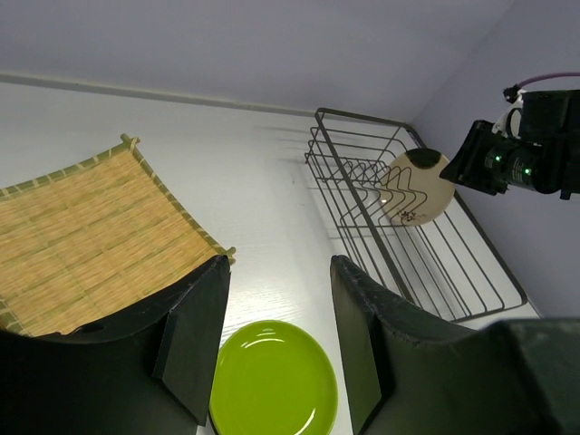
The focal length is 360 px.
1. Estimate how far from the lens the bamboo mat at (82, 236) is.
38.5 cm.
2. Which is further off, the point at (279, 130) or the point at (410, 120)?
The point at (410, 120).
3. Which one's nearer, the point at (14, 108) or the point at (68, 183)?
The point at (68, 183).
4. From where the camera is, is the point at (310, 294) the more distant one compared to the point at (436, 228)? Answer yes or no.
No.
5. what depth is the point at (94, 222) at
39.8 cm.
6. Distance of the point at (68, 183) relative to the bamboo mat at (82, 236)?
6.9 cm.
